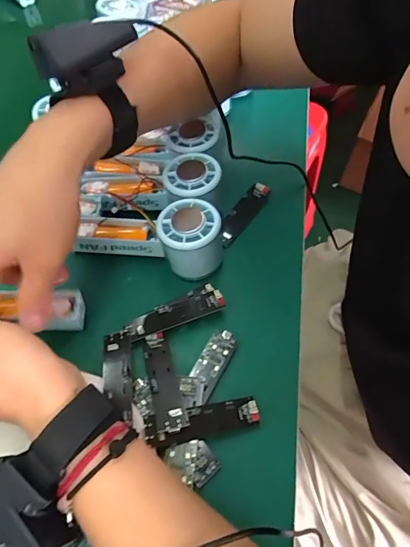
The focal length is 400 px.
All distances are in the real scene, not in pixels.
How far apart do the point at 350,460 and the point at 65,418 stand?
33.2cm

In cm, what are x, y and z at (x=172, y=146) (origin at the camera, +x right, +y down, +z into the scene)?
(-3.4, -13.4, 42.2)

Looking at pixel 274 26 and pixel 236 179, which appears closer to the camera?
pixel 274 26

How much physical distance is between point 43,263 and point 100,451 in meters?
0.129

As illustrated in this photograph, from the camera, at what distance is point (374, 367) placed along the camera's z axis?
14.30 inches

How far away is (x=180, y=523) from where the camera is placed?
225 mm

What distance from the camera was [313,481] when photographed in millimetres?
439

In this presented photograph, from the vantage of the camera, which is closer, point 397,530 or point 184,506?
point 184,506

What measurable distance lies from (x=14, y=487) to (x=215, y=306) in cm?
20.1

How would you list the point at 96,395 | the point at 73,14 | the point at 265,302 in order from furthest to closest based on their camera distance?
the point at 73,14, the point at 265,302, the point at 96,395

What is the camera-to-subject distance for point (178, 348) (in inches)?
14.28

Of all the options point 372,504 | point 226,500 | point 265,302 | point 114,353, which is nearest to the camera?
point 226,500

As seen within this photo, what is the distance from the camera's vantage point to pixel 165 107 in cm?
34.5

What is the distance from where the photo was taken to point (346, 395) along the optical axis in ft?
1.486

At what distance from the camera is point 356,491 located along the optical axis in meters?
0.422

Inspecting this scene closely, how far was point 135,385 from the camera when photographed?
0.330 meters

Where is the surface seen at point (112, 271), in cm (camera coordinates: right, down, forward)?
(-9.3, -0.2, 40.0)

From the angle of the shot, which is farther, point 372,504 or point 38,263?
point 372,504

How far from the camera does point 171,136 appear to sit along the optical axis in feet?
1.391

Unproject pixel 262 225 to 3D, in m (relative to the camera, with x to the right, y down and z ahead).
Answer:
(0.061, -0.052, 0.430)

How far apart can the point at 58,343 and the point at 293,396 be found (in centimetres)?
20.8

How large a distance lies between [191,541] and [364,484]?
280 mm

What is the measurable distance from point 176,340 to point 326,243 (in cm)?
33.6
